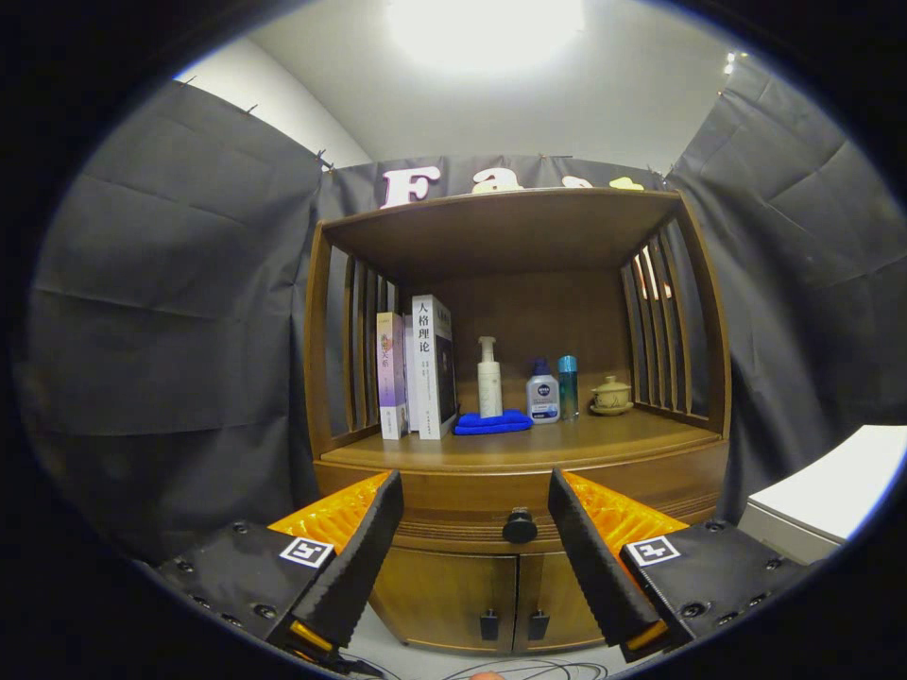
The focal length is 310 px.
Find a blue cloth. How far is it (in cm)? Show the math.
Pixel: (514, 421)
Edge pixels: (456, 425), (529, 418)
Size in pixels = sqrt((529 - 456)^2 + (425 - 418)^2) = 73 px
Physical size: about 12.5 cm
Depth = focal length * physical size / size in pixels = 310 * 12.5 / 73 = 53.1 cm
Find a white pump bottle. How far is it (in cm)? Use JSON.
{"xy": [488, 366], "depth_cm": 57.6}
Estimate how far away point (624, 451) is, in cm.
32.5
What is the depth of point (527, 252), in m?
0.573
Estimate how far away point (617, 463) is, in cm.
30.4
